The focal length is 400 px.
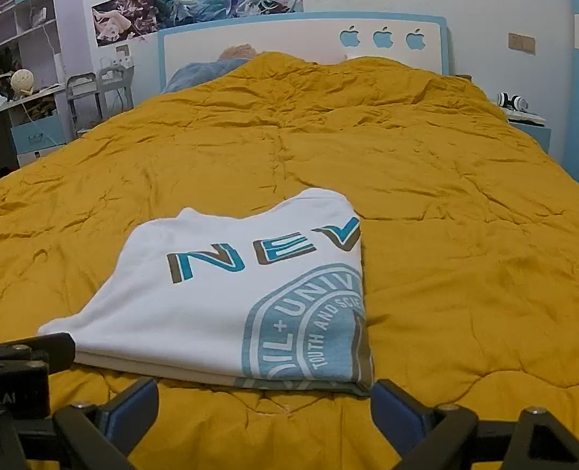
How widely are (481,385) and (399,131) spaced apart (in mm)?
927

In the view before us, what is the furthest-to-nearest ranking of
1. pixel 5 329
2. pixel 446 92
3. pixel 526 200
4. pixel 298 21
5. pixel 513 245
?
pixel 298 21
pixel 446 92
pixel 526 200
pixel 513 245
pixel 5 329

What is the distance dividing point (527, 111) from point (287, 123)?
1.563 metres

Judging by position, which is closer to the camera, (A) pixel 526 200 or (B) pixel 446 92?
(A) pixel 526 200

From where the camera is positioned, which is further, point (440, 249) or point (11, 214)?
point (11, 214)

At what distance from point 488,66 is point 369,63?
2.594 feet

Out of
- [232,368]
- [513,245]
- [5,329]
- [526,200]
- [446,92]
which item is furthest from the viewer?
[446,92]

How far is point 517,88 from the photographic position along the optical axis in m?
1.899

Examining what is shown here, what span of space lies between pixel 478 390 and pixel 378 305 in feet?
0.390

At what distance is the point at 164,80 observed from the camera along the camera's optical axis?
7.004 ft

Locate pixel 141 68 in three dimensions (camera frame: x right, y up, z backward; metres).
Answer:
(-0.868, 1.033, -2.155)

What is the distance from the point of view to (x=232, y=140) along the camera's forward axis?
105.6cm

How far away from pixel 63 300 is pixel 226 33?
6.628 feet

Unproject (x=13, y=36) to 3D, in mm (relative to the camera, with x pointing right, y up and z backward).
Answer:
(-1790, 1418, -1955)

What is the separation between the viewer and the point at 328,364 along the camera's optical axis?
0.253 m

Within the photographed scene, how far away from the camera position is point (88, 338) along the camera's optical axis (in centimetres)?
27.6

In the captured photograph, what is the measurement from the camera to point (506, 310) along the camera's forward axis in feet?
1.028

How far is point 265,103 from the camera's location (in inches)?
60.25

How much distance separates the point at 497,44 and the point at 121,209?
212.5cm

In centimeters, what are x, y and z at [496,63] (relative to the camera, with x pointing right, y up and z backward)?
(114.8, 99.0, -186.7)

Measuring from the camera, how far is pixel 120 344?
270mm

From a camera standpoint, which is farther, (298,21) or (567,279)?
(298,21)

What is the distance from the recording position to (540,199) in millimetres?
589
